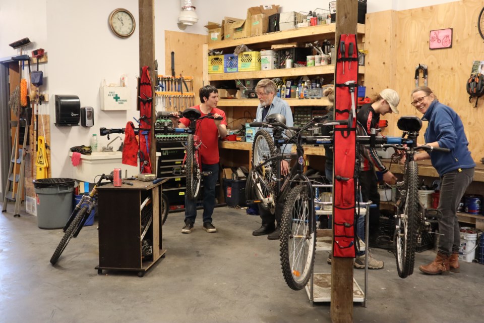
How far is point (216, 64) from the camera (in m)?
7.695
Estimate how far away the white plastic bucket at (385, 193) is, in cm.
544.1
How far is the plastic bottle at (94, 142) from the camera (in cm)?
641.0
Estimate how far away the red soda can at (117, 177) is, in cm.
416.8
